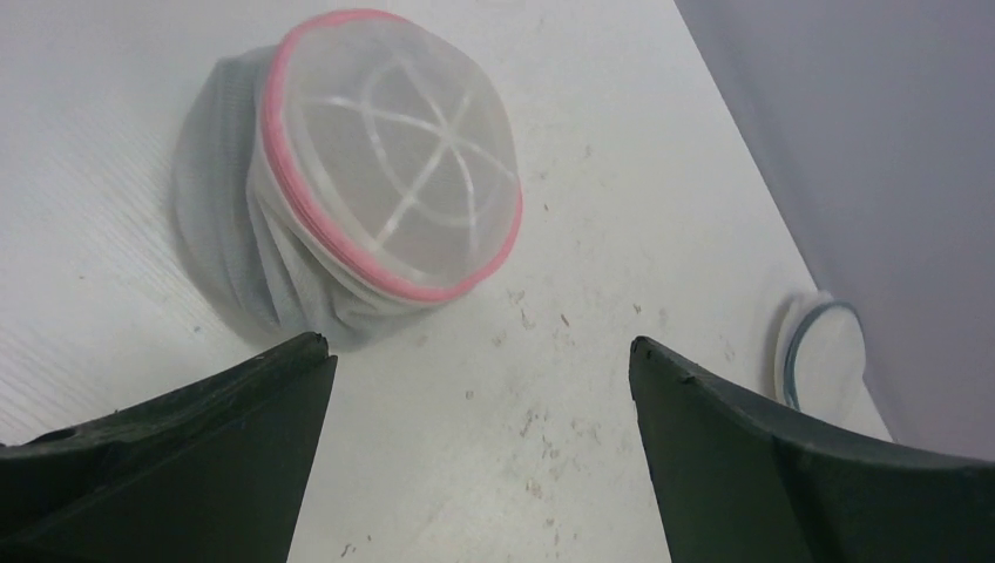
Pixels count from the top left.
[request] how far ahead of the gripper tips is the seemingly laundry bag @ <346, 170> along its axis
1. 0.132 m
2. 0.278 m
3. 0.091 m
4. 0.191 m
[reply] 3
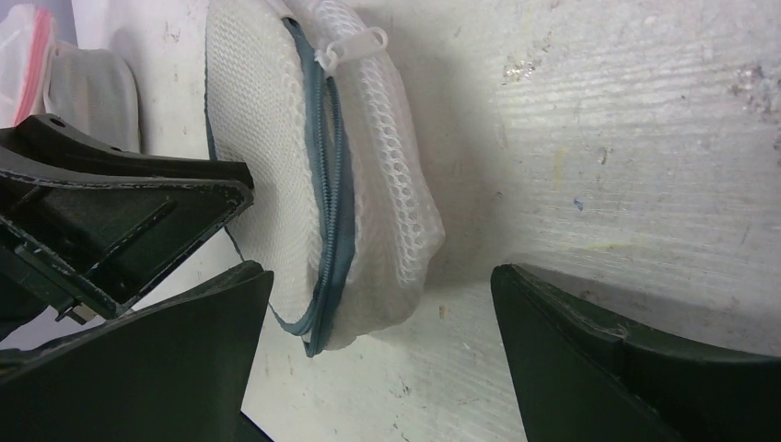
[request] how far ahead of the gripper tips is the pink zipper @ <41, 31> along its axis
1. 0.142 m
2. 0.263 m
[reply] 2
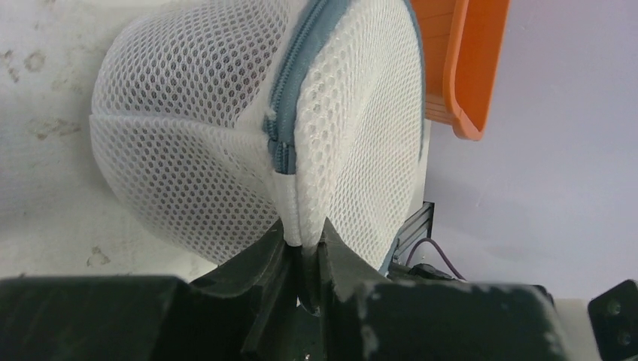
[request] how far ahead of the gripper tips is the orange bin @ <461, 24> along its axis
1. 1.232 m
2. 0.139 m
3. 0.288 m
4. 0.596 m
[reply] 3
